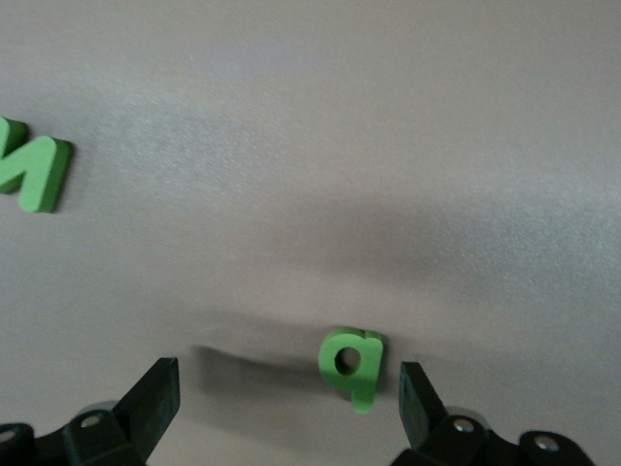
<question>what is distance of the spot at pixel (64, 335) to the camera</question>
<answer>16.3 cm</answer>
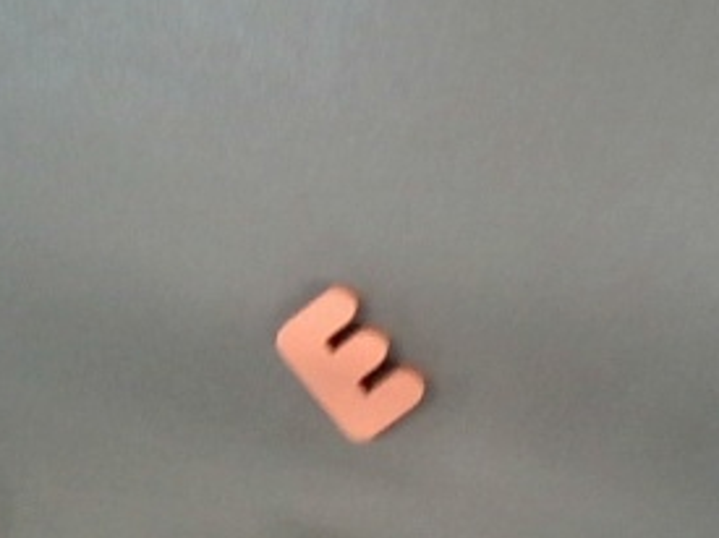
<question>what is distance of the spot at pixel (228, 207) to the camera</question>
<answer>22.8 cm</answer>
